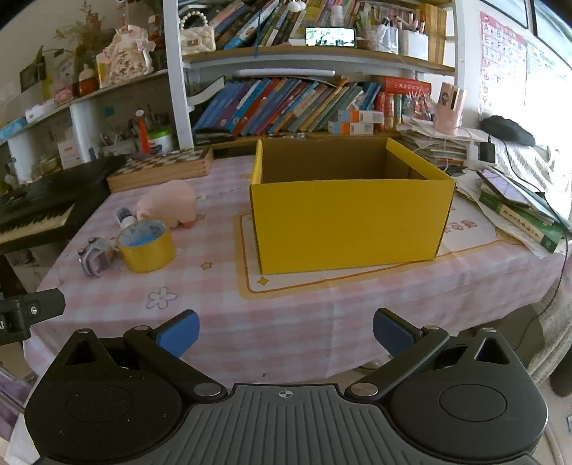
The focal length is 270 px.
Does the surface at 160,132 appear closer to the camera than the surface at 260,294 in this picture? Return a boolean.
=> false
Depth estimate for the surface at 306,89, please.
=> 76 cm
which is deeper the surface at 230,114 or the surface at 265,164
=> the surface at 230,114
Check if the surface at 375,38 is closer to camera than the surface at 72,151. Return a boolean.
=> true
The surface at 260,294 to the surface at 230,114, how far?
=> 69 cm
